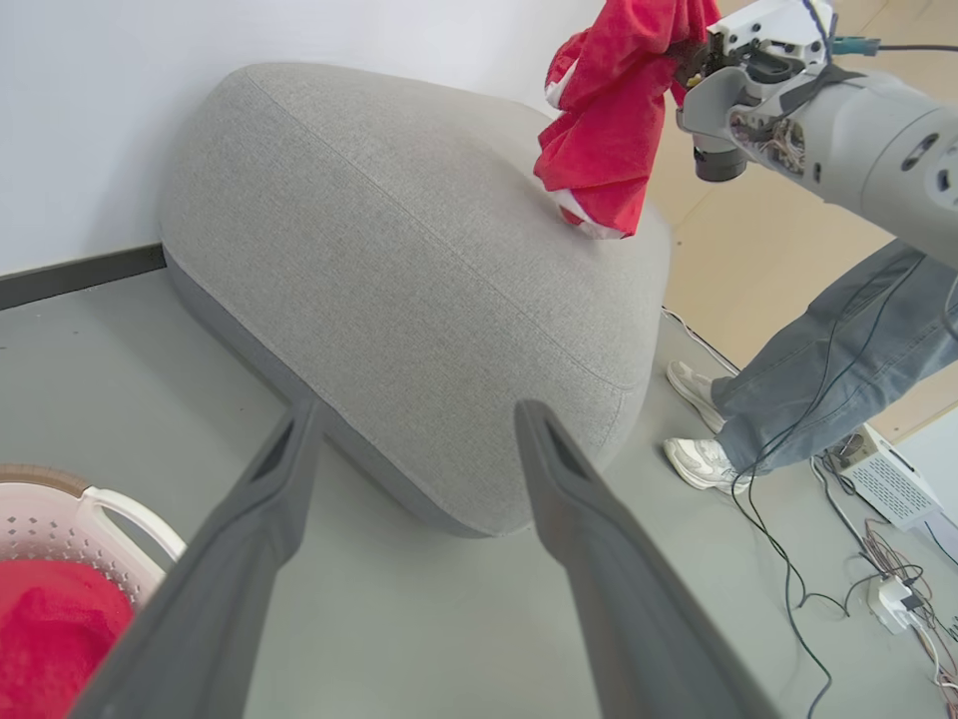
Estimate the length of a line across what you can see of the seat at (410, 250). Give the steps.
Physical span ≈ 53.4 cm
Edges: (223, 81), (623, 442)
Apparent span = √((623 − 223)² + (442 − 81)²) = 539 px
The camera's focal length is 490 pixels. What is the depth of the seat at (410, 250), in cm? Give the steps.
Depth = focal length × physical span ÷ apparent span = 490 × 53.4 ÷ 539 = 48.5 cm
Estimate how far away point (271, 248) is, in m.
0.489
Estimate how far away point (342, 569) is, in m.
0.538
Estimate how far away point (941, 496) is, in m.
1.789
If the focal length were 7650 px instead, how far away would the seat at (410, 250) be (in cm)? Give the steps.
Depth = focal length × physical span ÷ apparent span = 7650 × 53.4 ÷ 539 = 757.9 cm
